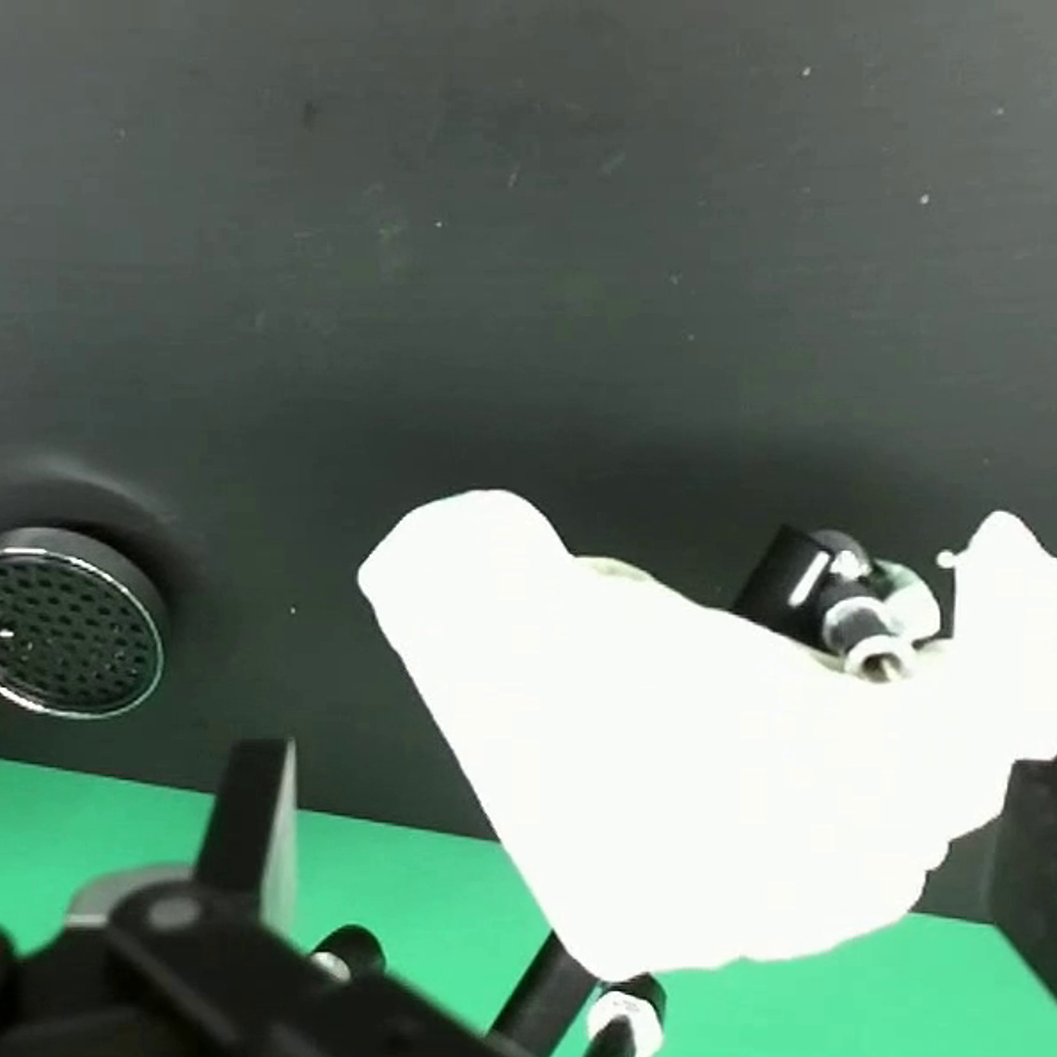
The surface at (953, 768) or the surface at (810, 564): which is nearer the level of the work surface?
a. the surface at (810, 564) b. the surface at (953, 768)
a. the surface at (810, 564)
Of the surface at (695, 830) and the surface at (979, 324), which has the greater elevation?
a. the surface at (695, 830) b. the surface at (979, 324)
a. the surface at (695, 830)
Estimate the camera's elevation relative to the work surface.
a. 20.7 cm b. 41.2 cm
b. 41.2 cm
